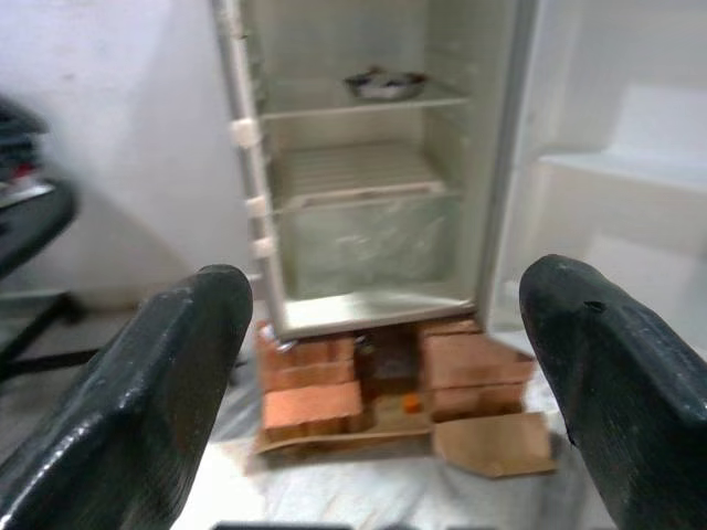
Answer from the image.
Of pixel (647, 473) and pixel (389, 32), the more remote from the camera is pixel (389, 32).
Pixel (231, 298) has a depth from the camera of 0.09 meters.
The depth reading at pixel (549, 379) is 0.09 meters.
